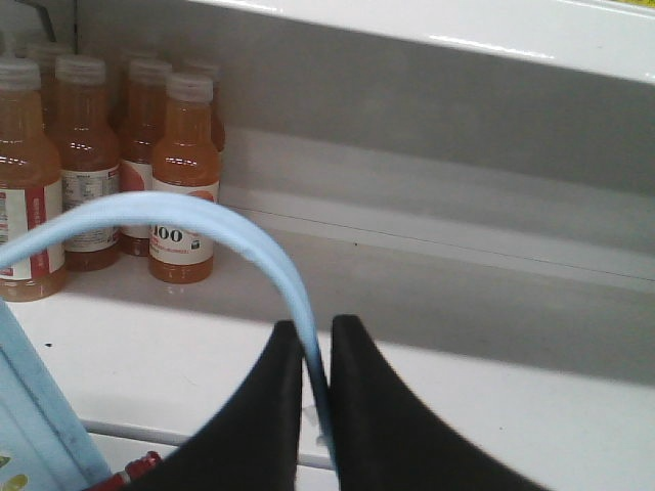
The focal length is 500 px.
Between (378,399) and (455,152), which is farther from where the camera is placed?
(455,152)

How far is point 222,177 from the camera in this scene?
61.9 cm

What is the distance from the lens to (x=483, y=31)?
0.741 feet

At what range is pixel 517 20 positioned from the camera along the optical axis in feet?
0.740

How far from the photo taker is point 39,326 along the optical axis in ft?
1.365

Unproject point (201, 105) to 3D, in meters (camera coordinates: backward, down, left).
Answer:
(-0.445, -0.107, 0.100)

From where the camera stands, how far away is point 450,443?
70mm

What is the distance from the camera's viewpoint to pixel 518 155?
0.592 metres

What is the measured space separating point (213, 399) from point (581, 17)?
1.083 feet

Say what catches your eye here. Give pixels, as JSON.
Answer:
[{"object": "basket handle", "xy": [204, 230]}]

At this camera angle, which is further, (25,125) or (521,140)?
(521,140)

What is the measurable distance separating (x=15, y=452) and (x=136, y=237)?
1.080 ft

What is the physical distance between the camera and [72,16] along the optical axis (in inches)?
21.57

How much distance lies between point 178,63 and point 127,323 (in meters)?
0.294

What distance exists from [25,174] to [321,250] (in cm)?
33.0

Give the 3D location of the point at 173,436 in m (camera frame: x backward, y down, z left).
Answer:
(-0.342, 0.140, 0.095)

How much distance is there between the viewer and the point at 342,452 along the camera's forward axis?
9.4 cm

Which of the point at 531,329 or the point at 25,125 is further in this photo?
the point at 531,329
